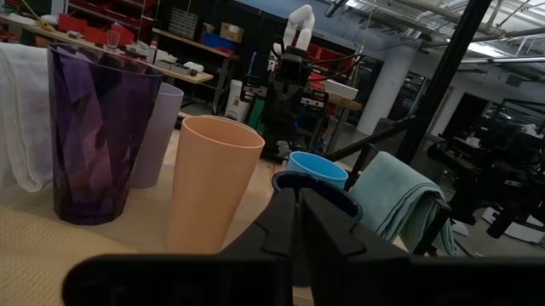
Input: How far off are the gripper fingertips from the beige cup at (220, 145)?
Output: 0.151 metres
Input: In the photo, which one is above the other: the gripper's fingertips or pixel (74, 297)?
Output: the gripper's fingertips
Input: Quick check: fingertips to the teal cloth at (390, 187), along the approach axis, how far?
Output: 0.180 metres
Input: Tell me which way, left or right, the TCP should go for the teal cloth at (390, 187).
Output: right
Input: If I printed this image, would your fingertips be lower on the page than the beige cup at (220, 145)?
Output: yes
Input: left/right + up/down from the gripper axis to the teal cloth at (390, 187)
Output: 0.119 metres right / 0.082 metres down
